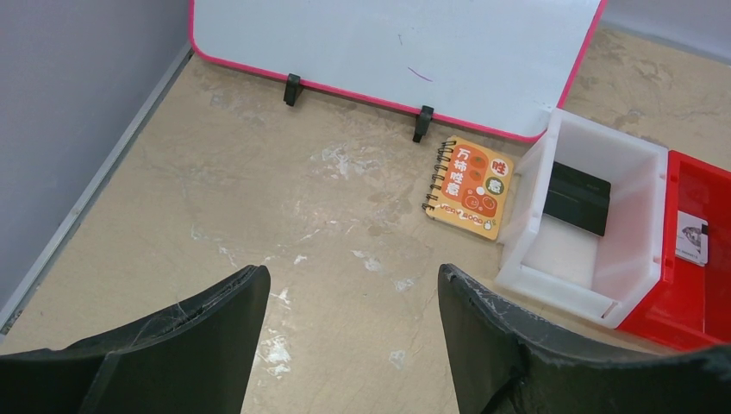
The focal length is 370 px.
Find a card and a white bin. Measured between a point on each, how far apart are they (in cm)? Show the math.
Card: at (691, 239), depth ≈ 40.7 cm
White bin: at (590, 273), depth ≈ 38.9 cm
Gap in the image plane ≈ 12.9 cm
Depth gap = 40.7 - 38.9 = 1.8 cm
Straight-line distance = sqrt(gap in the image plane^2 + depth gap^2) = sqrt(12.9^2 + 1.8^2) = 13.0 cm
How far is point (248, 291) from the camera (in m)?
0.123
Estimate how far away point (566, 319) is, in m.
0.371
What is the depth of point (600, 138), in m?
0.371
